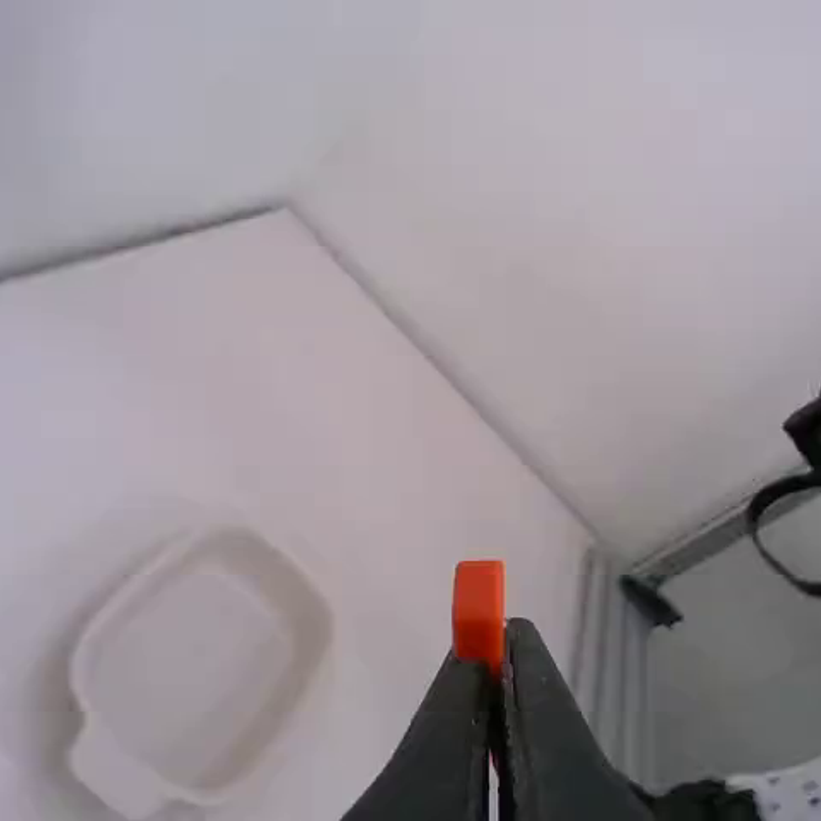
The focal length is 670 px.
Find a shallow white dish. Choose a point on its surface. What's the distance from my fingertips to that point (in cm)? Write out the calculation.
Where the fingertips would meet: pixel (497, 659), depth: about 9.5 cm
Shallow white dish: pixel (195, 662), depth: about 46.7 cm
Forward = object depth - fingertip depth = 46.7 - 9.5 = 37.2 cm
Right of the fingertips: about -21.0 cm
Down from the fingertips: about 13.9 cm
Straight-line distance = sqrt(forward^2 + right^2 + down^2) = sqrt(37.2^2 + (-21.0)^2 + 13.9^2) = 44.9 cm
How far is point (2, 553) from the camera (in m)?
0.418
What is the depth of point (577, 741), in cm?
6.2
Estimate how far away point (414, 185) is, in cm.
91.6
